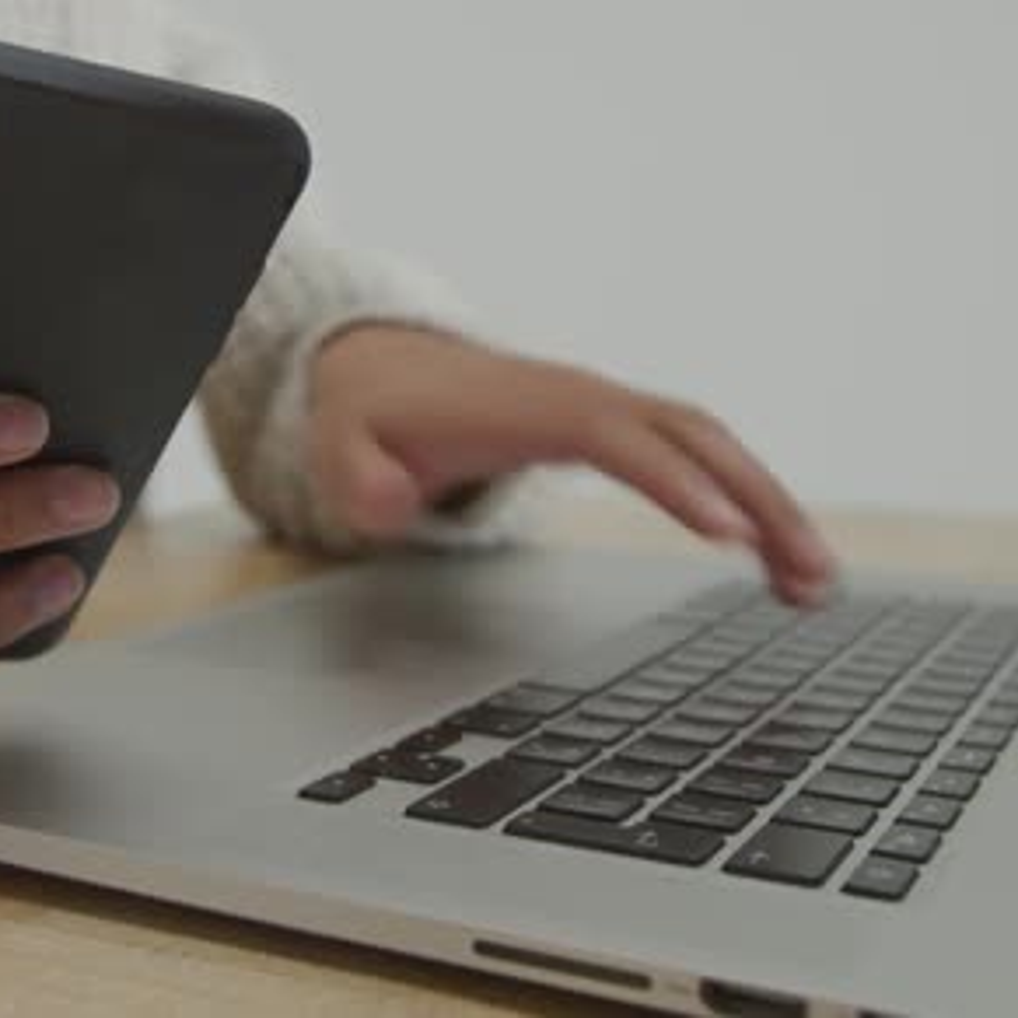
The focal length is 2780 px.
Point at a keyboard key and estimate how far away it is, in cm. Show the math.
Location: (620, 837)
Opposite edges: (512, 823), (718, 851)
Size in pixels = sqrt((718 - 512)^2 + (851 - 823)^2) = 208 px
Physical size ≈ 3.9 cm
Distance from the camera = focal length * physical size / size in pixels = 2780 * 3.9 / 208 = 52.1 cm
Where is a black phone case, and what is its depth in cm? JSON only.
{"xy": [43, 257], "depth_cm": 53.6}
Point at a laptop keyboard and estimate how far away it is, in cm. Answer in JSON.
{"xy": [750, 739], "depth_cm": 61.2}
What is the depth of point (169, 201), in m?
0.540
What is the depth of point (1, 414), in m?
0.556
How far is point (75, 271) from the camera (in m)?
0.543
